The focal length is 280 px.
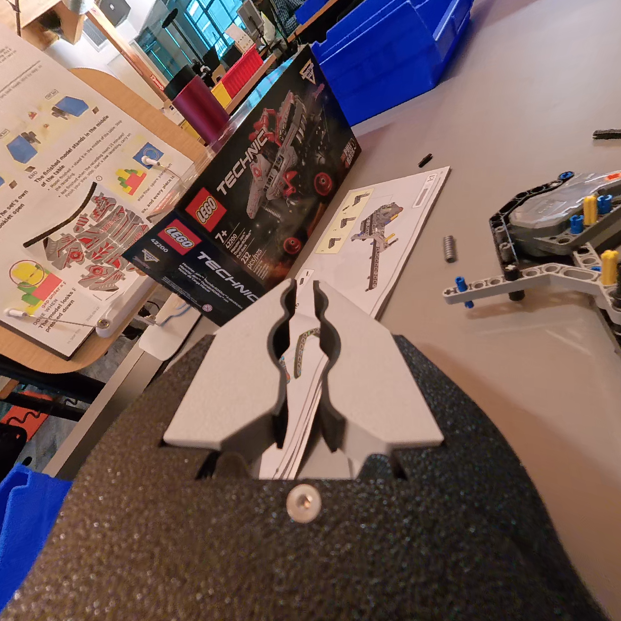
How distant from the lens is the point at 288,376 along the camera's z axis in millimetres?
220

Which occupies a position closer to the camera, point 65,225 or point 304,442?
point 304,442

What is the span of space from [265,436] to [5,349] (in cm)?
38.0

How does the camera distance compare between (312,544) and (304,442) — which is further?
(304,442)

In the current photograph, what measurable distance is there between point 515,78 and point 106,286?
497mm

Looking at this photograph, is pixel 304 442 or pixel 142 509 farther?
pixel 304 442

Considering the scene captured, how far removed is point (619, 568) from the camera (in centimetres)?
10.3

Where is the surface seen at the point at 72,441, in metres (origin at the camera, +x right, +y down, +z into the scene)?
(-0.382, 0.211, 0.440)

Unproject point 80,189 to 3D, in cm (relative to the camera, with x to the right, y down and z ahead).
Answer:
(-27.4, -14.4, 32.9)

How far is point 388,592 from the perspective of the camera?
1.59 inches

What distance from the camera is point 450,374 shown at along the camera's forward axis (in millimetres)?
174

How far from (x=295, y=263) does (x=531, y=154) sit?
0.242m

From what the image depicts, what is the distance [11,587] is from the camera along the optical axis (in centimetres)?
15.0

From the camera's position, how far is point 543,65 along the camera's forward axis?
28.4 centimetres

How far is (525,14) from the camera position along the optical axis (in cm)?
36.0

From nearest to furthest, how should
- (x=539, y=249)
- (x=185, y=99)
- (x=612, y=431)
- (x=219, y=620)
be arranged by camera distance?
1. (x=219, y=620)
2. (x=612, y=431)
3. (x=539, y=249)
4. (x=185, y=99)

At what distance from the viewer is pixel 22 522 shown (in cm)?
18.6

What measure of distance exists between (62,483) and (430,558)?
1.070 feet

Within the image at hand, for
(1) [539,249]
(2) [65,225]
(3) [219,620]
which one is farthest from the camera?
(2) [65,225]

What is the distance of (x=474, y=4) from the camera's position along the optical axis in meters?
0.477

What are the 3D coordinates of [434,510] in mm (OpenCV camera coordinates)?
(22, 35, 49)

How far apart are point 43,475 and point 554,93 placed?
558 mm

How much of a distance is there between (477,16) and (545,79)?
0.296m
